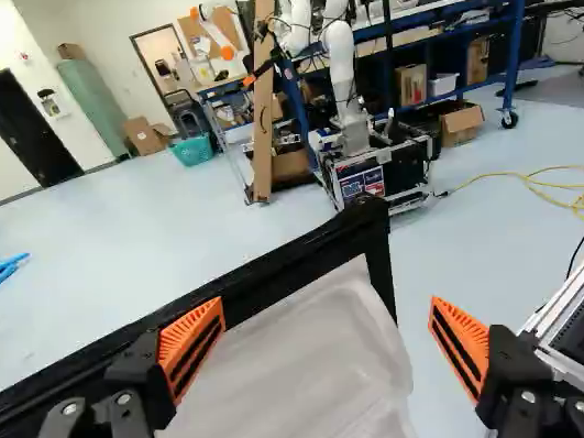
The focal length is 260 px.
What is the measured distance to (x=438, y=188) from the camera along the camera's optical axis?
1701 millimetres

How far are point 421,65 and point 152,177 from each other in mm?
3704

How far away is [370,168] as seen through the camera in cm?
140.4

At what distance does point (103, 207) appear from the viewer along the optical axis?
3.53 metres

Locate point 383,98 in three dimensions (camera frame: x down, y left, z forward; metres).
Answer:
(-0.958, -0.735, 2.126)

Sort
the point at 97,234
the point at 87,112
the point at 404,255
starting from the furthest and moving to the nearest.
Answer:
the point at 87,112 > the point at 97,234 > the point at 404,255

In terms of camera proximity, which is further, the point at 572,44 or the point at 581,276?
the point at 572,44

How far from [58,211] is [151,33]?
12.863ft

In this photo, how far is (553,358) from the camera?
10.94 inches

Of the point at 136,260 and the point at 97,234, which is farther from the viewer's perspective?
the point at 97,234

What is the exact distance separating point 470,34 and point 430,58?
0.32 m

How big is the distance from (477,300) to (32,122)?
725.3 cm

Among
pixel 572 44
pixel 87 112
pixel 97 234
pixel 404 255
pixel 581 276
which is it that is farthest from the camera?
pixel 87 112

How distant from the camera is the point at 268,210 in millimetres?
2177

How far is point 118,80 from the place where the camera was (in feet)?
19.38

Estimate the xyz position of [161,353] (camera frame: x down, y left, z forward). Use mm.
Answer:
(64, 62, 126)

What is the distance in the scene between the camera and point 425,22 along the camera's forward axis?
1.87 metres

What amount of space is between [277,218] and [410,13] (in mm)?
1661

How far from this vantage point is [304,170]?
2.31m

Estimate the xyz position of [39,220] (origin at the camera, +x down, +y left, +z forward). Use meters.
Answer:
(0.042, 3.341, 3.869)

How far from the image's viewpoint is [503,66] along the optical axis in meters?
2.20

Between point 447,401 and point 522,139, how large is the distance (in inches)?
86.13

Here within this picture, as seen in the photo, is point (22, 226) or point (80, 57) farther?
point (80, 57)
